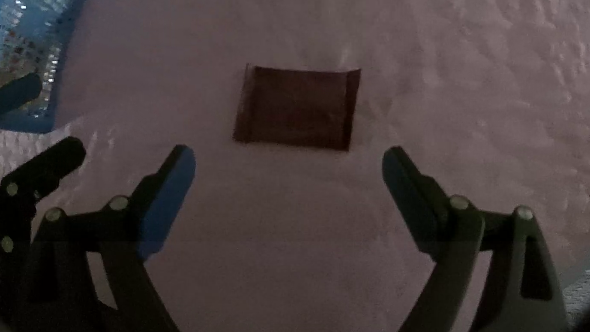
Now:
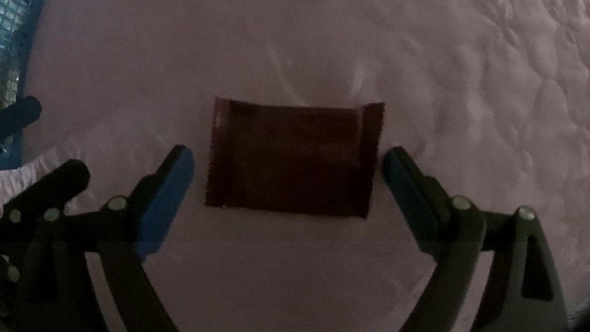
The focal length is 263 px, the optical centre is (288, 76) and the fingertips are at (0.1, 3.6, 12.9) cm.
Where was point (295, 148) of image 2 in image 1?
[298, 99]
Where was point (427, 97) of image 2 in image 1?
[394, 70]
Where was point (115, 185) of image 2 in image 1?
[144, 148]
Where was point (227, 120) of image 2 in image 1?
[250, 82]
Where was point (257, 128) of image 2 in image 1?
[272, 85]
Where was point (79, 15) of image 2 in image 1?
[122, 5]
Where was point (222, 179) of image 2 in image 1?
[246, 120]
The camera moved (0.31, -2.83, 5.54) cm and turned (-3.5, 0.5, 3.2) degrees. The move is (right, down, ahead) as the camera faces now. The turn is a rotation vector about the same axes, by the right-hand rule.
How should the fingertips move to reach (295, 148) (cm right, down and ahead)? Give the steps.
Same point in image 1: (298, 99)
Lens distortion: small
Without the rotation = (298, 99) rotated by (3.5, -0.5, -3.2) degrees = (296, 82)
Disparity in y = 82 - 148 = -66 px
Pixels from centre = 82 - 76 = 6 px
Depth = (focal length · move down - pixels from centre · move ahead) / disparity = (263 · (-2.83) - 6 · 5.54) / (-66) = (-744.29 - 33.24) / (-66) = -777.53 / (-66) = 11.8 cm
Right of the camera = (x - centre x) · depth / focal length = (295 - 288) · 11.8 / 263 = 0.3 cm
Down from the camera = (y - centre y) · depth / focal length = (148 - 76) · 11.8 / 263 = 3.2 cm
Offset = (right, down, depth) - fingertips = (0.3, 3.2, 11.8) - (0.1, 3.6, 12.9) = (0.2, -0.4, -1.1) cm
Between the fingers? yes
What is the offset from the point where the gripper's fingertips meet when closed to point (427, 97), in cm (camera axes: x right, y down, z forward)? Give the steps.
Same point in image 1: (394, 70)
Lens distortion: large, but it mostly cancels out here
Without the rotation = (394, 70) rotated by (3.5, -0.5, -3.2) degrees = (391, 48)
Disparity in y = 48 - 97 = -49 px
Pixels from centre = 48 - 76 = -28 px
Depth = (focal length · move down - pixels from centre · move ahead) / disparity = (263 · (-2.83) - (-28) · 5.54) / (-49) = (-744.29 - (-155.12)) / (-49) = -589.17 / (-49) = 12.0 cm
Right of the camera ≈ 7.1 cm
Down from the camera ≈ 1.0 cm
Offset = (right, down, depth) - fingertips = (7.1, 1.0, 12.0) - (0.1, 3.6, 12.9) = (7.0, -2.6, -0.9) cm
Between the fingers? no
